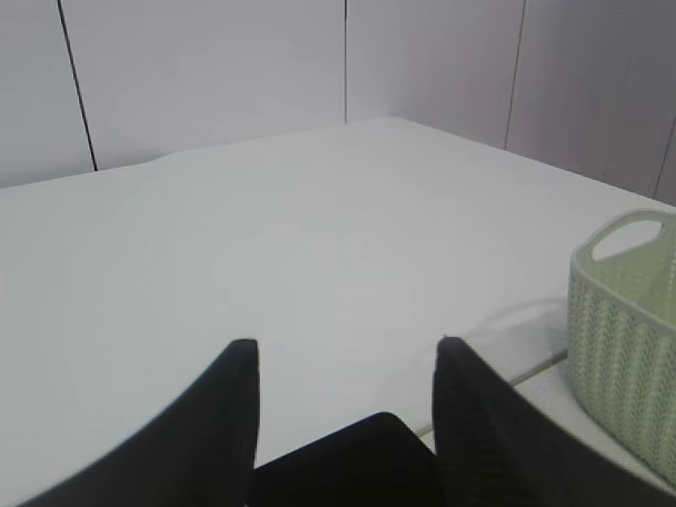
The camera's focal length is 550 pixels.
Between the spot at (x=155, y=88) and the spot at (x=607, y=91), the one more in the foreground is the spot at (x=155, y=88).
Between the spot at (x=626, y=361) and the spot at (x=32, y=153), the one more in the foreground is the spot at (x=626, y=361).
Between the spot at (x=71, y=404) and the spot at (x=528, y=91), the one more in the foreground is the spot at (x=71, y=404).
The depth at the spot at (x=420, y=262) is 485mm.
Measured point to point, the spot at (x=155, y=88) and the spot at (x=528, y=91) are 731mm apart.
